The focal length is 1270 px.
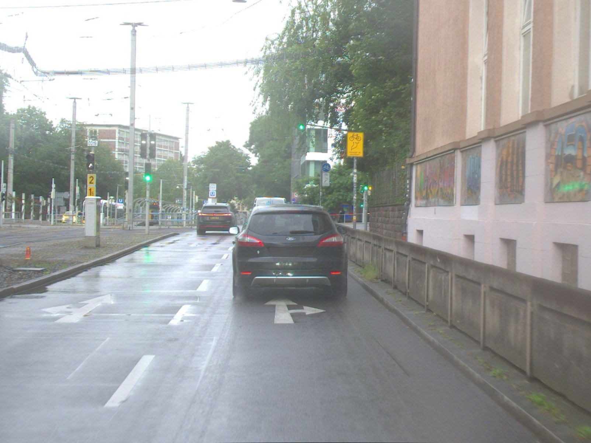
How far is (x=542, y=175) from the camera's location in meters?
19.7

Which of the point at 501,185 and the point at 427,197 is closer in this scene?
the point at 501,185

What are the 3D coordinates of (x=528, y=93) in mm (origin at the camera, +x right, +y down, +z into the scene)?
(4264, -2332, 23124)

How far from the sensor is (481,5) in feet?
89.9

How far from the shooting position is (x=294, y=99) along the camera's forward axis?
52463 mm

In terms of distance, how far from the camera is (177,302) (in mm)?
18493

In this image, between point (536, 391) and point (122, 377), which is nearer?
point (536, 391)

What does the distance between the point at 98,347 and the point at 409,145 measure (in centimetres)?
2785

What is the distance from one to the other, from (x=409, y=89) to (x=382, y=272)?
2132cm

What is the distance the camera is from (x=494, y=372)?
34.3ft

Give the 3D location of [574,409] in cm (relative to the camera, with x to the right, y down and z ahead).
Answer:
(187, 125, 846)

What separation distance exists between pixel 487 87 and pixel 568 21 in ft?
27.4

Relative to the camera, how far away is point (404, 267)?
802 inches

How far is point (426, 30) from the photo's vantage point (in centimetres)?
3584

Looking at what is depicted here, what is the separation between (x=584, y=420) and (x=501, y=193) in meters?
15.4

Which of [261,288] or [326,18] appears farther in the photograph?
[326,18]

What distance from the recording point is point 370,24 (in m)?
43.5

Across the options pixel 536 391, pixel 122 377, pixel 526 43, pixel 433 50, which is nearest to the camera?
pixel 536 391

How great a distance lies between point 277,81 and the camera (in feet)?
171

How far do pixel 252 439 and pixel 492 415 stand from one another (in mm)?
1889

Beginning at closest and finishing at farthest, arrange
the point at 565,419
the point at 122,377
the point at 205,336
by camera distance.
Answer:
1. the point at 565,419
2. the point at 122,377
3. the point at 205,336

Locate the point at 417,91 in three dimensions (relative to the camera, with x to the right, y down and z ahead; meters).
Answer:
(3.72, -3.94, 38.49)

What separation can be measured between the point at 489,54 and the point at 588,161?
10.6 meters
